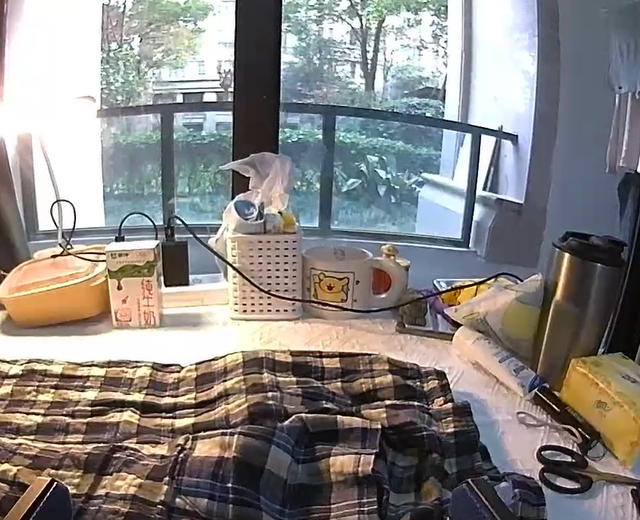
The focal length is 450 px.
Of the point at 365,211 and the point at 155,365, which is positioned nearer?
the point at 155,365

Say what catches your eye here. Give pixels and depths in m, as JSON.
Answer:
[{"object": "yellow box", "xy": [55, 291], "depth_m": 0.497}]

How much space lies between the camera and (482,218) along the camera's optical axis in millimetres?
2238

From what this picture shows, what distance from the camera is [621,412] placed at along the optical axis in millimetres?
321

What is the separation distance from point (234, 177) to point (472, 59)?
8.252ft

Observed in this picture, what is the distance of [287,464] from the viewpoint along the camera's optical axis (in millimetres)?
239

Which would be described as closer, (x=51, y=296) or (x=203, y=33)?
(x=51, y=296)

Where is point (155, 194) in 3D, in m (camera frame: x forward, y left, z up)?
(2.117, 0.803, 0.348)

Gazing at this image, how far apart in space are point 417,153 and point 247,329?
6.542ft

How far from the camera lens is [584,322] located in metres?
0.407

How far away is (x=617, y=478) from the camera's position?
0.288 metres

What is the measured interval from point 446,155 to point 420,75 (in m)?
0.708

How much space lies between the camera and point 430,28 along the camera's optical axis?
262.5 cm

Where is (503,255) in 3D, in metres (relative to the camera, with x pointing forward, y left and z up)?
(2.189, -0.950, 0.055)

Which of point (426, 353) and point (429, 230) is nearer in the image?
point (426, 353)

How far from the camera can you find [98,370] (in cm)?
40.3

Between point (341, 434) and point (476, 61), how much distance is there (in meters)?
2.855

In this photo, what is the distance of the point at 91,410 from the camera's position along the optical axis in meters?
0.343
